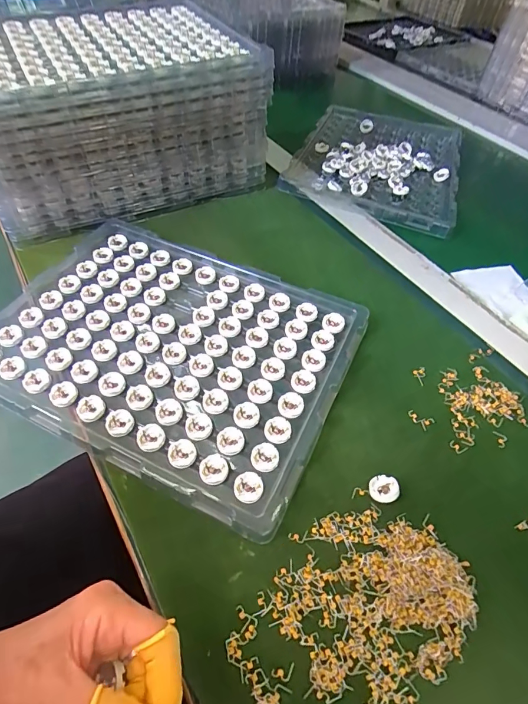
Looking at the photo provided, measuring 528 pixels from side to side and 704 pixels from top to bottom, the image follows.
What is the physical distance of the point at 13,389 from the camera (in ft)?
1.20

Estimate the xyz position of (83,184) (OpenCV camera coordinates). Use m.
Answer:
(-0.218, -0.202, 0.482)

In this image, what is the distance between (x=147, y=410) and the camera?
1.176 ft

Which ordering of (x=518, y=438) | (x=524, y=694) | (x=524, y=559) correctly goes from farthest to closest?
1. (x=518, y=438)
2. (x=524, y=559)
3. (x=524, y=694)

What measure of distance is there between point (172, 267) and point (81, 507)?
0.28 meters

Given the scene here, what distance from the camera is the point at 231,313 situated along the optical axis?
431 millimetres

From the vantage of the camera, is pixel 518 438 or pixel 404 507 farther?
pixel 518 438

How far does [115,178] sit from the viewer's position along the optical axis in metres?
0.49

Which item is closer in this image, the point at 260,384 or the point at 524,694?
the point at 524,694

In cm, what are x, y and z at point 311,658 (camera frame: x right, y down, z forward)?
(3.1, 19.9, 25.9)

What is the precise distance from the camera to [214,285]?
45.5cm

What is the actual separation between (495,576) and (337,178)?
539 mm

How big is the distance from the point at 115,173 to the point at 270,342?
28.9 centimetres

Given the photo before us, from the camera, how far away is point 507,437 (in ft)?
1.18

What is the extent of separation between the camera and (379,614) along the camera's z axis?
0.896ft

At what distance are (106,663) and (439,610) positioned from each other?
0.700ft

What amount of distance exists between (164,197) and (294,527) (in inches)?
17.31

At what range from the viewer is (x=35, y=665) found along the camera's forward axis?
0.651 ft

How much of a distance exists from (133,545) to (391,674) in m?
0.19

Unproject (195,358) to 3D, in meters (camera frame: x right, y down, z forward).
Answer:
(-0.067, 0.007, 0.390)

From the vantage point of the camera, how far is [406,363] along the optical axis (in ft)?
1.33

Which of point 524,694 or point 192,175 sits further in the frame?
point 192,175

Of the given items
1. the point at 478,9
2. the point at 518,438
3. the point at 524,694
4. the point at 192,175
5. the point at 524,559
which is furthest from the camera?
the point at 478,9
